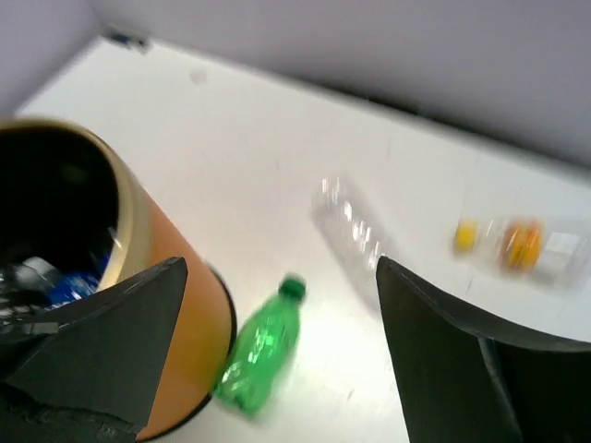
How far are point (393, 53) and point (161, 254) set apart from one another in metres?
0.481

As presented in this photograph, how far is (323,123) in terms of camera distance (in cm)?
59.2

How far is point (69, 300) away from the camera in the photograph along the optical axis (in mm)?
350

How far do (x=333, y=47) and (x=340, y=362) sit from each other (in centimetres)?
48.4

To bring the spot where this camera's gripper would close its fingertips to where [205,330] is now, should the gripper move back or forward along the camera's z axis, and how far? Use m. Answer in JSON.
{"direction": "forward", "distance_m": 0.197}

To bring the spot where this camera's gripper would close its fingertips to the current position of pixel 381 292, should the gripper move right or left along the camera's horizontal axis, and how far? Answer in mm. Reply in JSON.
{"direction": "right", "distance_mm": 41}

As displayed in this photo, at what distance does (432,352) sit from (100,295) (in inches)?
3.60

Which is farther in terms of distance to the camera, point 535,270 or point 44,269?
point 535,270

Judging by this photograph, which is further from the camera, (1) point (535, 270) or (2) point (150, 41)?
(2) point (150, 41)

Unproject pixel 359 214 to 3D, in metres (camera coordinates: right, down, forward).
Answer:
(0.089, -0.017, 0.507)

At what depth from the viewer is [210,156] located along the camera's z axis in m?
0.578

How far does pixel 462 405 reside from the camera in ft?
0.249

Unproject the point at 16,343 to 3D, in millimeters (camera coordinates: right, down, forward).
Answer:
(-49, 21, 63)

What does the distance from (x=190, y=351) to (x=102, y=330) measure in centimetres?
25.5

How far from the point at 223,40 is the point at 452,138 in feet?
1.465

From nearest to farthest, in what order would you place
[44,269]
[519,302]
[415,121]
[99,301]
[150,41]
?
[99,301], [44,269], [519,302], [415,121], [150,41]

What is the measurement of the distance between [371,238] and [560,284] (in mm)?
236

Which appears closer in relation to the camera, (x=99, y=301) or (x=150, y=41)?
(x=99, y=301)

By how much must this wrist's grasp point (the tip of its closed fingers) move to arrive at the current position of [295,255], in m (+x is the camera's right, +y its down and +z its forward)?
(0.005, 0.021, 0.337)

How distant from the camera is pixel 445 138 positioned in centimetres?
55.9

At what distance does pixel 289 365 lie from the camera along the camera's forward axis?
1.381 feet

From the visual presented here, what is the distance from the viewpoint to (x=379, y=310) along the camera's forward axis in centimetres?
44.3

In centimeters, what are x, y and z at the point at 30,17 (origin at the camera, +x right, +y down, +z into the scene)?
(-48.8, -38.6, 65.8)

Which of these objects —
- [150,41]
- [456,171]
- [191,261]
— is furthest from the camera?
[150,41]

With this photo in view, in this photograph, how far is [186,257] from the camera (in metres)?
0.311

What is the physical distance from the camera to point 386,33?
532 millimetres

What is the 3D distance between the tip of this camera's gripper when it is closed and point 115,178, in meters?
0.145
